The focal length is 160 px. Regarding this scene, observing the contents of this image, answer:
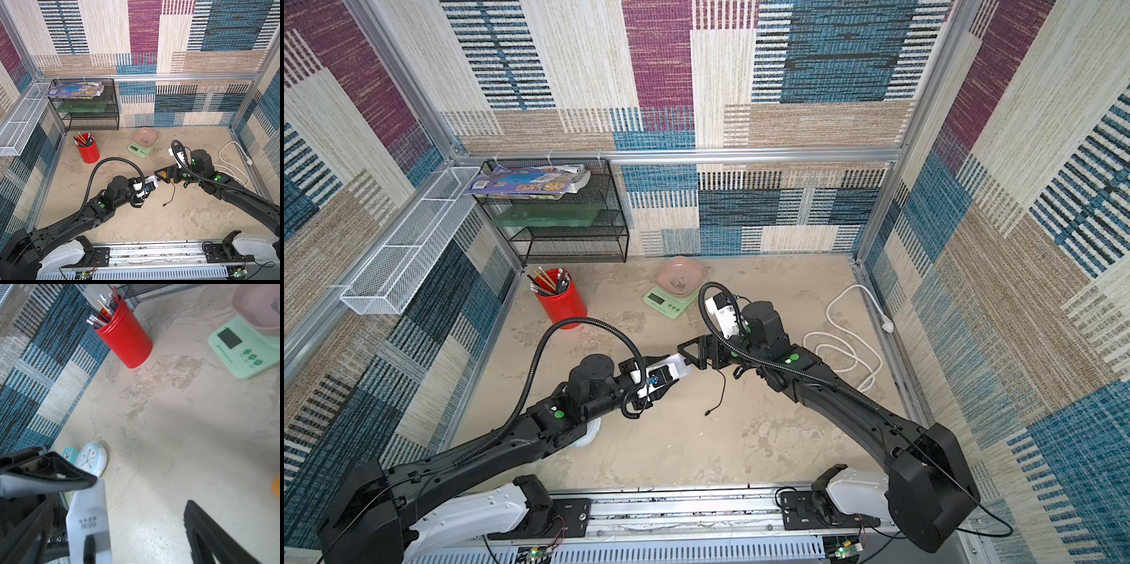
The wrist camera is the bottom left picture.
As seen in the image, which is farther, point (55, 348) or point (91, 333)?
point (91, 333)

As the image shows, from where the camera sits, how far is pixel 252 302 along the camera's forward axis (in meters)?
0.310

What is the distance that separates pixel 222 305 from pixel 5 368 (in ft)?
2.237

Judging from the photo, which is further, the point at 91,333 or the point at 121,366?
the point at 91,333

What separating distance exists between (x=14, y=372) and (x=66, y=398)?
210 millimetres

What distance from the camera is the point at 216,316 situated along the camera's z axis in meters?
0.402

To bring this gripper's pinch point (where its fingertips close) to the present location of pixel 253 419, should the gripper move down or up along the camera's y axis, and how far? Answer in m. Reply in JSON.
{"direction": "up", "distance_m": 0.057}

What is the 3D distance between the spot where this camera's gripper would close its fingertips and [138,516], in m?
0.248

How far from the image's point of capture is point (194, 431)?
1.050ft

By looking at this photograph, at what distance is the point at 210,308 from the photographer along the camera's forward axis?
0.425 metres

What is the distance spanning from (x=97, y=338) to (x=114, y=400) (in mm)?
336

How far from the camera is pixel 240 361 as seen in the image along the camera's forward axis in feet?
0.991

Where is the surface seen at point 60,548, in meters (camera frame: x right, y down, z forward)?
(-0.076, 0.109, 0.139)

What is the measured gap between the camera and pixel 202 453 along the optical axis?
297mm

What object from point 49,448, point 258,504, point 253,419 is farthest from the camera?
point 49,448

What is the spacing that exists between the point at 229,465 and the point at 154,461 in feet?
0.426

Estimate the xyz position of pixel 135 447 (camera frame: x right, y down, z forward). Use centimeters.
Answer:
(-1.5, 5.3, 38.3)

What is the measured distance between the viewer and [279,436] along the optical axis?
0.826 feet

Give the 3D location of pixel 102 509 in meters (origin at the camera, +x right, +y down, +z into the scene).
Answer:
(-0.029, 0.059, 0.114)

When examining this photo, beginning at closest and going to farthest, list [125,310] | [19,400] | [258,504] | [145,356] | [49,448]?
[258,504], [125,310], [145,356], [19,400], [49,448]

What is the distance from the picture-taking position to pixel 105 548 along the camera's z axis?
112 mm

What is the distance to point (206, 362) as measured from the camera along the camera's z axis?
36.7cm

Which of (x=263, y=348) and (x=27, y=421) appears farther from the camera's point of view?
(x=27, y=421)

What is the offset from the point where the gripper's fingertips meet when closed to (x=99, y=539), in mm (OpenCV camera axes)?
(-17, 28, 16)

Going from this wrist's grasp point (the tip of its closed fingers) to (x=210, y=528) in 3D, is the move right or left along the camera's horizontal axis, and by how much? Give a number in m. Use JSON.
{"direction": "right", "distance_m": 0.044}

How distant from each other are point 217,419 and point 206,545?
0.257m

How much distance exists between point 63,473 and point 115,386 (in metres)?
0.408
